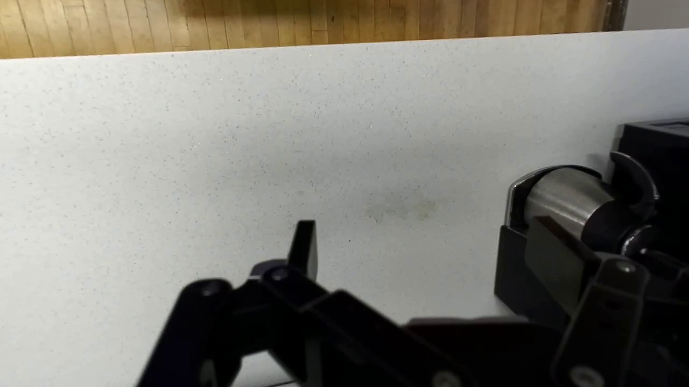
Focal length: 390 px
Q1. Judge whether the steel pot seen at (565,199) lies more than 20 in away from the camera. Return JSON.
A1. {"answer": true}

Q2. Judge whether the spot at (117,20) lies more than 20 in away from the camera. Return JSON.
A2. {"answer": true}

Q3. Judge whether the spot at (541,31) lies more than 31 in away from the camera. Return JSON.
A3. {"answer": true}

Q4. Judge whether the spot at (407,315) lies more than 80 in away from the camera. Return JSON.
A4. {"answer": false}

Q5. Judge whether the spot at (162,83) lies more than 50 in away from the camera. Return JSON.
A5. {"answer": false}

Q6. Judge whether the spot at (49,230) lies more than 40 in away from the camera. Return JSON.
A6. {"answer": false}

